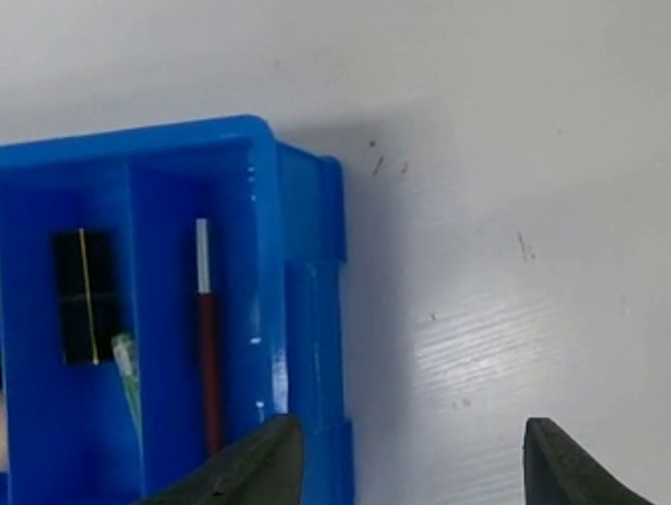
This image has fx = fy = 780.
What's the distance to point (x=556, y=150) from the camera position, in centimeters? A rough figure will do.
Approx. 36 centimeters

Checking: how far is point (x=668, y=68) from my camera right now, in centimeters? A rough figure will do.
Approx. 34 centimeters

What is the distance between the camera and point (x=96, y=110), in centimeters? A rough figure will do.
Approx. 47 centimeters

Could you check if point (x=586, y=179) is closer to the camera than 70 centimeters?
Yes

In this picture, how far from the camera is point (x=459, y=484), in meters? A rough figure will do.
Approx. 0.37 meters

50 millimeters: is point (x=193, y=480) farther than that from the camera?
Yes

